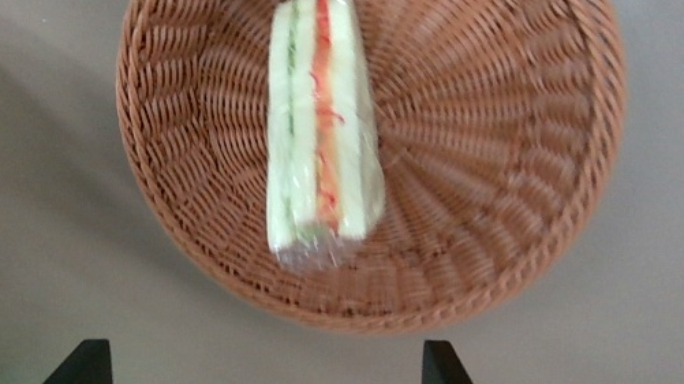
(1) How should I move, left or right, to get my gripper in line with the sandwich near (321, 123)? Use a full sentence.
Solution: To center on the sandwich near (321, 123), the arm must translate right.
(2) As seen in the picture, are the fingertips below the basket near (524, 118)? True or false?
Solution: True.
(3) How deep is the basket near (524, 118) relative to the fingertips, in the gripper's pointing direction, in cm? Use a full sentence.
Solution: The axial distance from the jaws to the basket near (524, 118) is 17.9 cm.
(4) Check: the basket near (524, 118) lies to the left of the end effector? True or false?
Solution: False.
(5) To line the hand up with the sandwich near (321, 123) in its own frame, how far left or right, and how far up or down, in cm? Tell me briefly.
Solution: Go 1.8 cm to the right and 6.1 cm up.
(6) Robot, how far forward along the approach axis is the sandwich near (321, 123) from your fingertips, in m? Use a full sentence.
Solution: The forward distance from the fingertips along the gripper's axis to the sandwich near (321, 123) is 0.121 m.
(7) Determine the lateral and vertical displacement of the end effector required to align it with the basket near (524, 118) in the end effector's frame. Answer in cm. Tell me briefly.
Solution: Go 14.7 cm to the right and 6.1 cm up.
